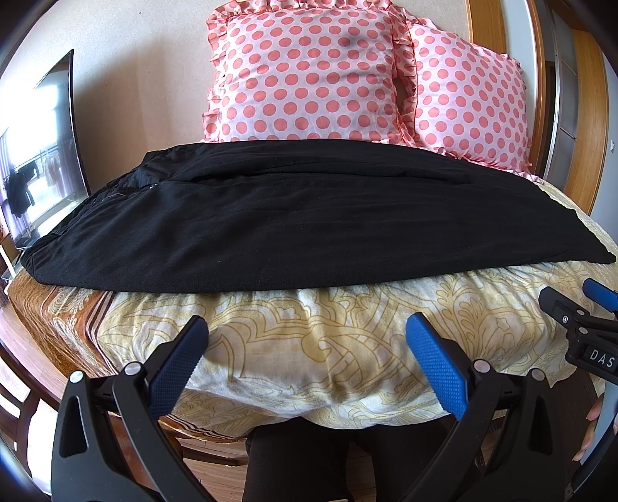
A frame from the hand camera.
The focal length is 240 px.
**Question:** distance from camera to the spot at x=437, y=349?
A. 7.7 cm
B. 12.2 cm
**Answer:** A. 7.7 cm

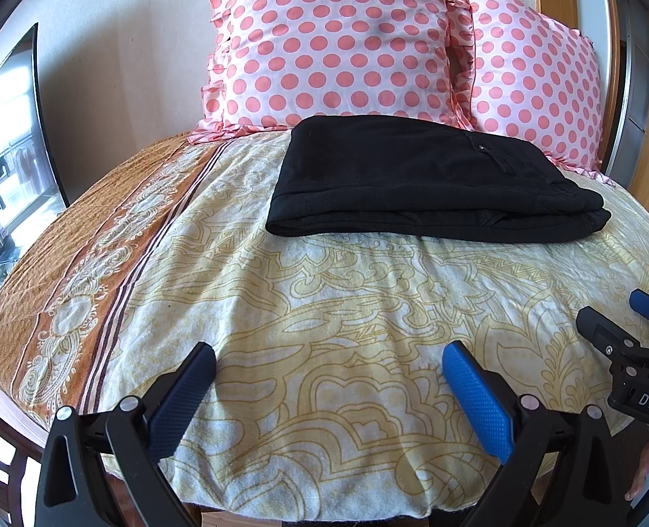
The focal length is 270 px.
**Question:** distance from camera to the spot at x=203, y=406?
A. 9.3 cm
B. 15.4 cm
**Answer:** A. 9.3 cm

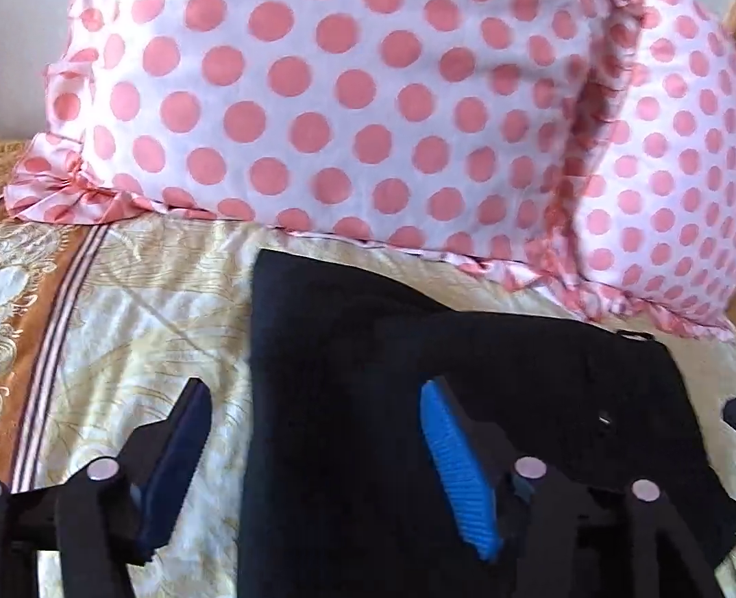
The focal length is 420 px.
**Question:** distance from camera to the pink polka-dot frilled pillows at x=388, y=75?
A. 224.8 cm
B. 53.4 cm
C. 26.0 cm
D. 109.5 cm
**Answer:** C. 26.0 cm

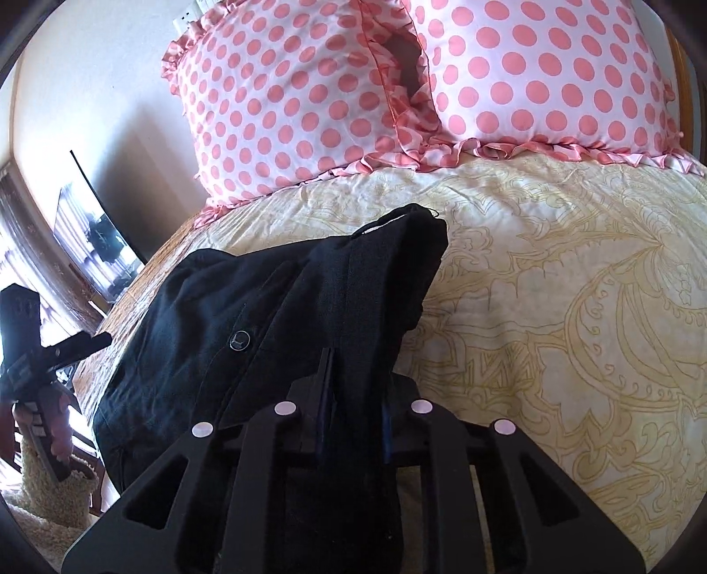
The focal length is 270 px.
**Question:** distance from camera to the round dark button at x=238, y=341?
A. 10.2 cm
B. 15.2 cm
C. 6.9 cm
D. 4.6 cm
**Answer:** B. 15.2 cm

